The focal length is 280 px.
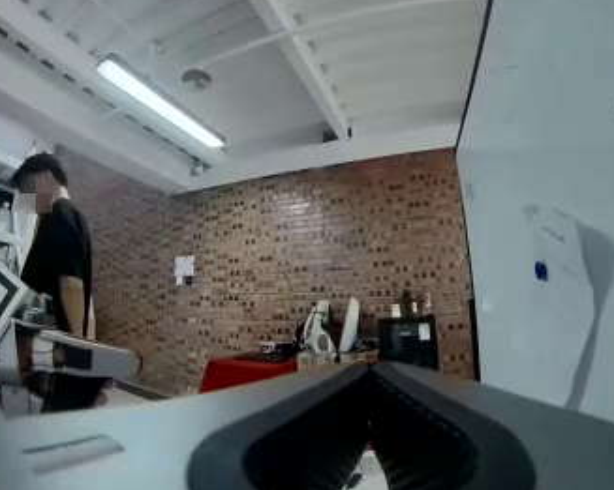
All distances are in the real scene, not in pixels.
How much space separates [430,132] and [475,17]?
102.7 centimetres

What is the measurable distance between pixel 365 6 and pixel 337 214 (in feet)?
5.15

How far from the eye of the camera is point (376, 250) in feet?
7.27

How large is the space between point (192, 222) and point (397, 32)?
266.4cm

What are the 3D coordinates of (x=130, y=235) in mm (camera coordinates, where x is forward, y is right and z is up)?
(3594, -2308, 99)

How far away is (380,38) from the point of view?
5.127ft

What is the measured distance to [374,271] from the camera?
219.5 centimetres

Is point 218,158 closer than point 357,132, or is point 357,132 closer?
point 357,132

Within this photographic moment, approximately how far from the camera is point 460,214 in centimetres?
197.5

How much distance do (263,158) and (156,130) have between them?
1.16 m

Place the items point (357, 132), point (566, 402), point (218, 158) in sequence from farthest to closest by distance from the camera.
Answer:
point (218, 158), point (357, 132), point (566, 402)

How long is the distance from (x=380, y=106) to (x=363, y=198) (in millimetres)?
839

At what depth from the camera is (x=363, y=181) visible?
236.0 centimetres

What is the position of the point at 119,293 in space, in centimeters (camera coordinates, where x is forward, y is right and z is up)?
(351.2, -243.3, -63.4)

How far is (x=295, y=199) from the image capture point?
2610mm

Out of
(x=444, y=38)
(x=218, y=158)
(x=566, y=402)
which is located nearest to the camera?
(x=566, y=402)

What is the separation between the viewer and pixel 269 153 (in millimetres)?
2899

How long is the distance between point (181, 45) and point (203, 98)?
60.4cm

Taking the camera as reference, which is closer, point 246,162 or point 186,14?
point 186,14

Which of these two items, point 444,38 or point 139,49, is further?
point 139,49

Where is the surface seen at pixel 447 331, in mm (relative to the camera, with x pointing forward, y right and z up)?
(1884, 1009, -655)

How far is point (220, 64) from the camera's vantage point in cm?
191.7

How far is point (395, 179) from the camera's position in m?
2.24
